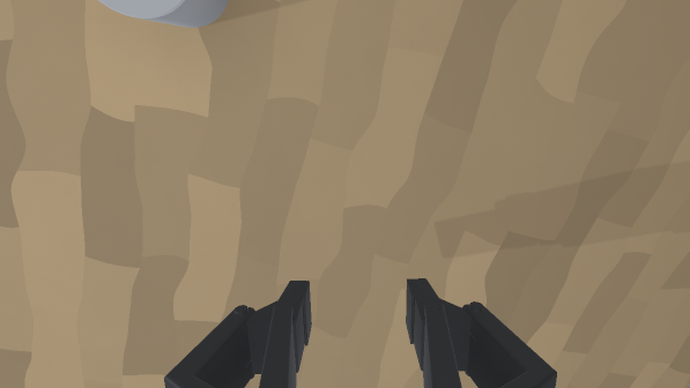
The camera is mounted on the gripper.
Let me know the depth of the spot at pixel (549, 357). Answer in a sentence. From the viewpoint of this photo, the spot at pixel (549, 357) is 0.237 m away.
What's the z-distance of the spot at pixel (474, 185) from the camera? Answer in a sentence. In camera coordinates, the spot at pixel (474, 185) has a depth of 0.182 m.
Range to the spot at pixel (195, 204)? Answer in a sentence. From the lens, the spot at pixel (195, 204) is about 0.172 m away.
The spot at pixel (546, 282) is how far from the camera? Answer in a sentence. The spot at pixel (546, 282) sits 0.211 m from the camera.
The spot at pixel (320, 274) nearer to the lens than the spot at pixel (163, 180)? nope
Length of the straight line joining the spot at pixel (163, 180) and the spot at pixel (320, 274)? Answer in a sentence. Measured in 3D, the distance from the spot at pixel (163, 180) to the spot at pixel (320, 274) is 0.092 m.
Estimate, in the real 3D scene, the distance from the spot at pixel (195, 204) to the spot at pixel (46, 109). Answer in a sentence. The straight-line distance between the spot at pixel (195, 204) and the spot at pixel (46, 109) is 0.070 m.
